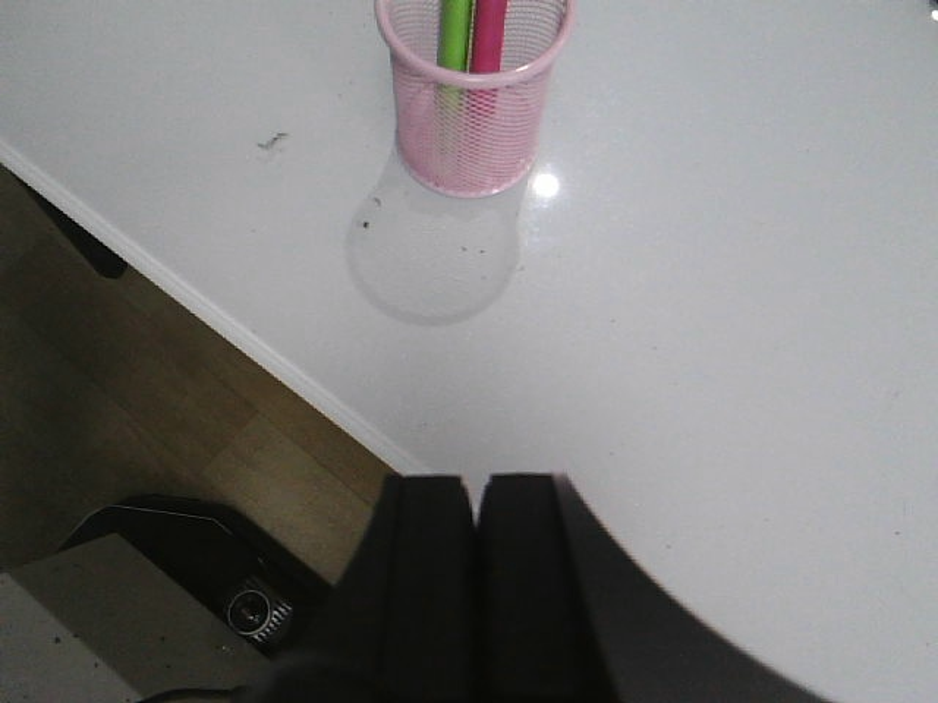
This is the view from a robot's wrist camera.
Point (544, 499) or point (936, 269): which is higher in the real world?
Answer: It's point (544, 499).
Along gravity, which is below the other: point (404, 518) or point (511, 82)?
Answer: Point (511, 82) is lower.
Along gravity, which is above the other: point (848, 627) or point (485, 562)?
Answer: It's point (485, 562).
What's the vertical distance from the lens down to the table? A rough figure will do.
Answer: The camera is at 14 inches.
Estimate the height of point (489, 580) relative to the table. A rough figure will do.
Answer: It's 10 inches up.
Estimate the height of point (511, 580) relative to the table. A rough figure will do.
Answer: Its height is 10 inches.
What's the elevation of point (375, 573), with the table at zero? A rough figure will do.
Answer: Its height is 10 inches.
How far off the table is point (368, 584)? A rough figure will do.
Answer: It's 10 inches up.
